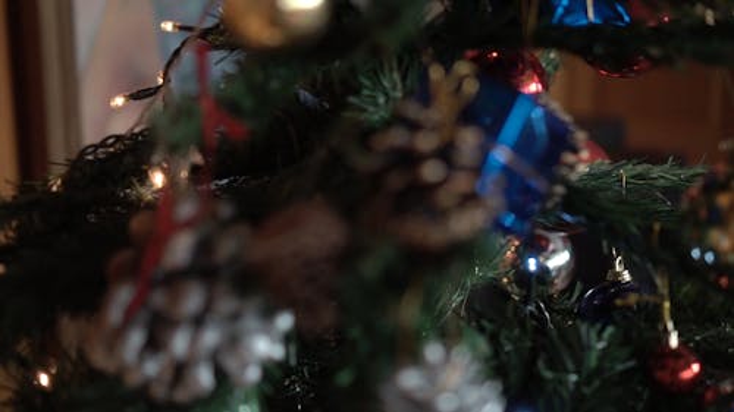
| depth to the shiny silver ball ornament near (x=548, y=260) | 29 inches. |
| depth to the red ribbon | 22 inches. |
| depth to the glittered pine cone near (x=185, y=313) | 20 inches. |
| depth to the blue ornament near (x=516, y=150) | 22 inches. |
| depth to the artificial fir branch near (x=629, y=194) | 27 inches. |
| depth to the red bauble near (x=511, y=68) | 26 inches. |
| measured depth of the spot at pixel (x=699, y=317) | 27 inches. |
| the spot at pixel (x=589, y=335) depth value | 23 inches. |
